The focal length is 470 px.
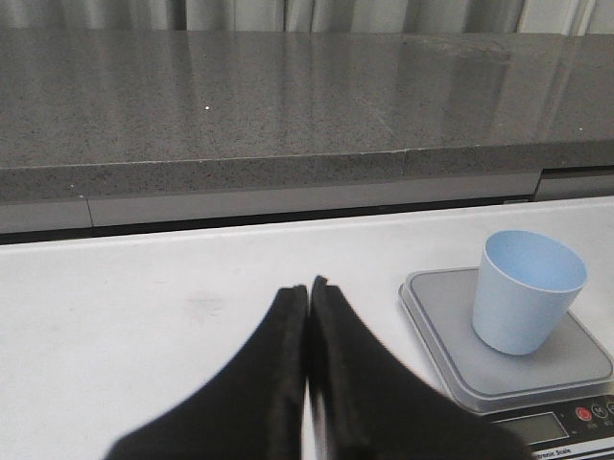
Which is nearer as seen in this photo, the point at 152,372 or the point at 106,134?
the point at 152,372

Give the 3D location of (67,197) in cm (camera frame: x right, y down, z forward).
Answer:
(-26.4, -1.2, 52.0)

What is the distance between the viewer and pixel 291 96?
71.5 centimetres

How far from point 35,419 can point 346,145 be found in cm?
41.0

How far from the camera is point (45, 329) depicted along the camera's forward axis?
0.43 m

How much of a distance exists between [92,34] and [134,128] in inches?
19.61

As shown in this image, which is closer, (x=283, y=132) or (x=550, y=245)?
(x=550, y=245)

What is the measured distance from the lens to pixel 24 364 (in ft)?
1.31

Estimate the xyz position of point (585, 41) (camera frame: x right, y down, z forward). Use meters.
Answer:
(0.678, -0.408, 1.157)

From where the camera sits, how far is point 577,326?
16.68 inches

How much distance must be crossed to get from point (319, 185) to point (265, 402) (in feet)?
1.69

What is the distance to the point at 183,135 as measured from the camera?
0.57 metres

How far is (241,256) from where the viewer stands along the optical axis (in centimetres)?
53.7

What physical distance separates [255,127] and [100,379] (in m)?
0.34

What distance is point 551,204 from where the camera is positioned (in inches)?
26.47

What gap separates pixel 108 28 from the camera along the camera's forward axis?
1.01m

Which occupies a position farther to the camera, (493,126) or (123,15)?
(123,15)

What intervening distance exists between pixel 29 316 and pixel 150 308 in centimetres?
10.8

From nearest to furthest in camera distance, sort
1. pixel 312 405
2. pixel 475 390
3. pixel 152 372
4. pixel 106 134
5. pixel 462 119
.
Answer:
1. pixel 312 405
2. pixel 475 390
3. pixel 152 372
4. pixel 106 134
5. pixel 462 119

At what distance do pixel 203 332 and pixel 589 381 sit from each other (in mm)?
327

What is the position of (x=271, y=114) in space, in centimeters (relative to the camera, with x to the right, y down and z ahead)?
(-4.9, -13.0, 64.7)

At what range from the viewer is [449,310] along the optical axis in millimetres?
431

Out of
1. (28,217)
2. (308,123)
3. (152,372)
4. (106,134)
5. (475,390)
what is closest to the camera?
(475,390)
